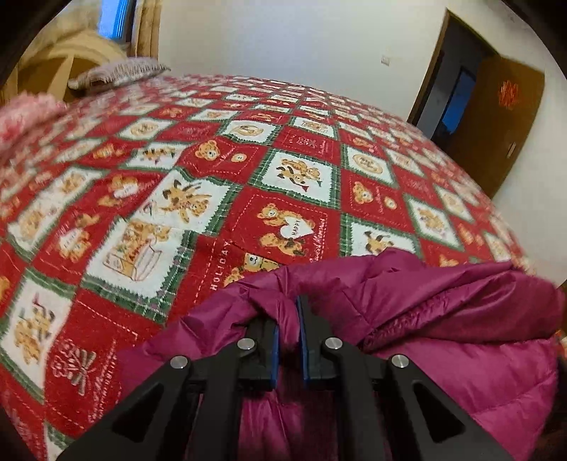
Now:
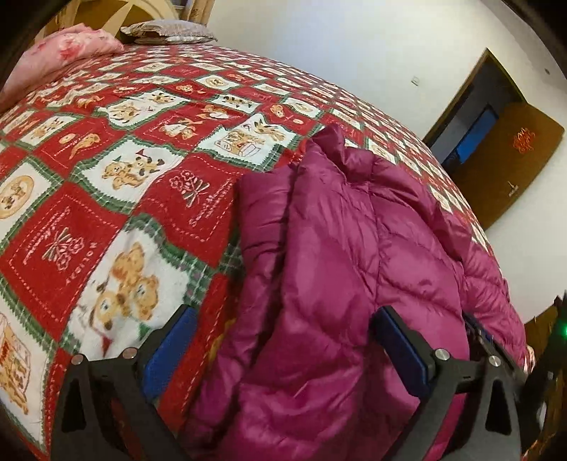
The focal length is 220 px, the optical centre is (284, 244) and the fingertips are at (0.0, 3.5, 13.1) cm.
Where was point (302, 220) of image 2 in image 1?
out of view
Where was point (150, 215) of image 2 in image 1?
[50, 425]
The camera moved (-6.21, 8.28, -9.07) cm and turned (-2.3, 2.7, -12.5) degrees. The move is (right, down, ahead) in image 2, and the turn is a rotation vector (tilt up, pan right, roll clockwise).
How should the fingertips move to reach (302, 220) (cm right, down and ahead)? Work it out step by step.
Same point in image 1: out of view, so can't triangulate
Depth by eye ≈ 11.2 cm
Right of the camera = (x - centre x) × depth / focal length = (302 - 284) × 11.2 / 220 = 0.9 cm
Down from the camera = (y - centre y) × depth / focal length = (220 - 244) × 11.2 / 220 = -1.2 cm
Offset = (right, down, depth) - fingertips = (0.9, -1.2, 11.2) - (0.0, 3.5, 13.1) = (0.9, -4.7, -1.9) cm
Between the fingers? no
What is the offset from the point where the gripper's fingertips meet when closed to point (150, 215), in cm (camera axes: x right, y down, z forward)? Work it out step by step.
Same point in image 1: (50, 425)
Lens distortion: too large to triangulate
Depth by eye ≈ 11.6 cm
Right of the camera ≈ -8.3 cm
Down from the camera ≈ -1.7 cm
Offset = (right, down, depth) - fingertips = (-8.3, -1.7, 11.6) - (0.0, 3.5, 13.1) = (-8.3, -5.2, -1.5) cm
Between the fingers? no
